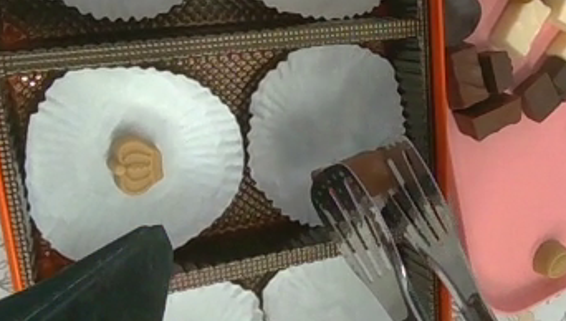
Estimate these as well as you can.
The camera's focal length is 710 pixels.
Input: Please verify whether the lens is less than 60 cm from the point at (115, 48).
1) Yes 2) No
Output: 1)
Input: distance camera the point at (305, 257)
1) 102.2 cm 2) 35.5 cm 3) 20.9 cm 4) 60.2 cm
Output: 2)
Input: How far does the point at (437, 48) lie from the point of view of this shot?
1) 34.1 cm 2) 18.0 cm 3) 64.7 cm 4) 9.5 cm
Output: 1)
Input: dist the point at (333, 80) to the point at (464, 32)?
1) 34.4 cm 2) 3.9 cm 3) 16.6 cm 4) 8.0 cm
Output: 4)
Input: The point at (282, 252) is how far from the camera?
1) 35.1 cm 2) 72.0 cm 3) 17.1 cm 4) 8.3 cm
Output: 1)
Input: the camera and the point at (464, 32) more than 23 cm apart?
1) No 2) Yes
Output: 2)
